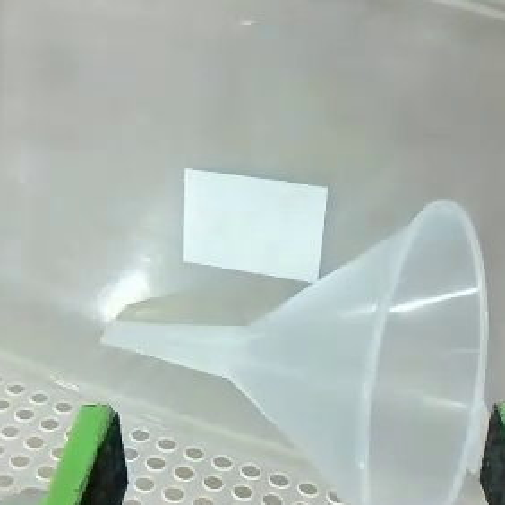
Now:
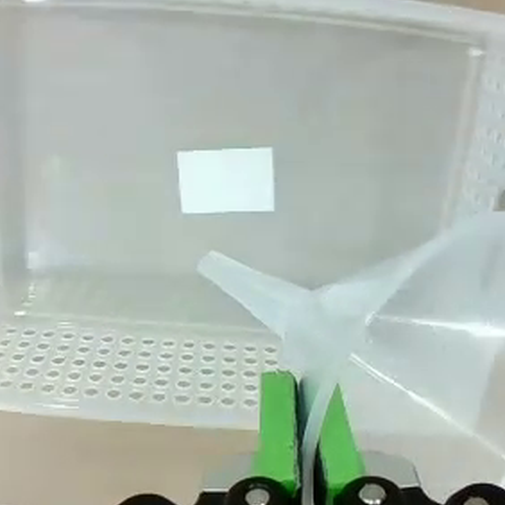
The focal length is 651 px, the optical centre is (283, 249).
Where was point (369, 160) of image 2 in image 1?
[477, 237]
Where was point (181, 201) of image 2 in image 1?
[184, 243]
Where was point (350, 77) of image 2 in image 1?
[466, 99]
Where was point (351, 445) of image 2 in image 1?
moved
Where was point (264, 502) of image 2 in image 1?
on the gripper
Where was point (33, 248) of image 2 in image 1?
out of view
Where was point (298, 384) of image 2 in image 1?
on the gripper
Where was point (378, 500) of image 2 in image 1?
on the gripper
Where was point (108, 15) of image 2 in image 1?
out of view
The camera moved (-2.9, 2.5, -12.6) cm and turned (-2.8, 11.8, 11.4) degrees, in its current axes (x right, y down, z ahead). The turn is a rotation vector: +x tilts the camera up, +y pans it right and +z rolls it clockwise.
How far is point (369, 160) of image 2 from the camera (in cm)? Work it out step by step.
Same point in image 1: (477, 237)
Lens distortion: too large to triangulate
Depth ~ 34.5 cm
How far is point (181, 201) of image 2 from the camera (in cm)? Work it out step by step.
Same point in image 1: (184, 243)
Lens distortion: small
With the camera's turn undone = (184, 243) rotated by (2.8, -11.8, -11.4) degrees = (39, 245)
Shift in x = 39 - 181 = -142 px
Pixels from centre = 39 - 283 = -244 px
Depth = (focal length * move right - pixels from centre * move ahead) / shift = (651 * (-2.9) - (-244) * (-12.6)) / (-142) = (-1887.9 - 3074.4) / (-142) = -4962.3 / (-142) = 34.9 cm
